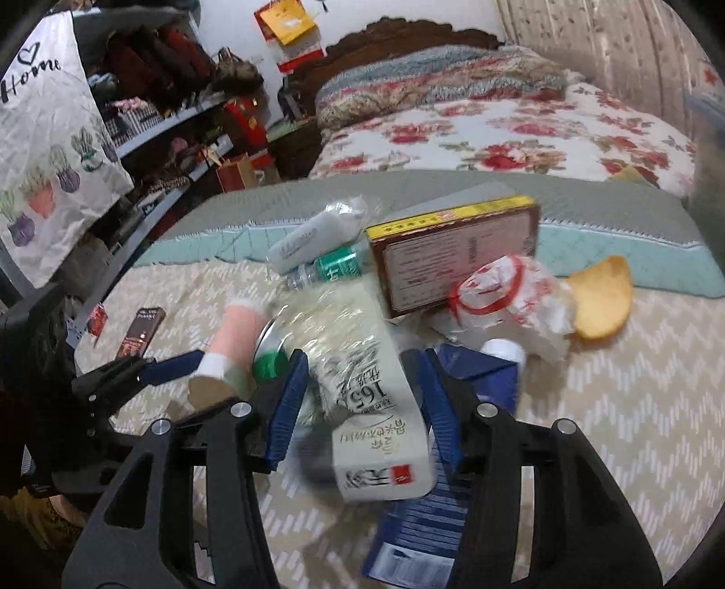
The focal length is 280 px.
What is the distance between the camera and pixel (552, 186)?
299 mm

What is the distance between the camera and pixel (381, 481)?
92 mm

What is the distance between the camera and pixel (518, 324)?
124 mm

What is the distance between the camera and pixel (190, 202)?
1249 mm

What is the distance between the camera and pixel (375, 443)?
101 mm

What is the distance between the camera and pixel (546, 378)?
147 mm

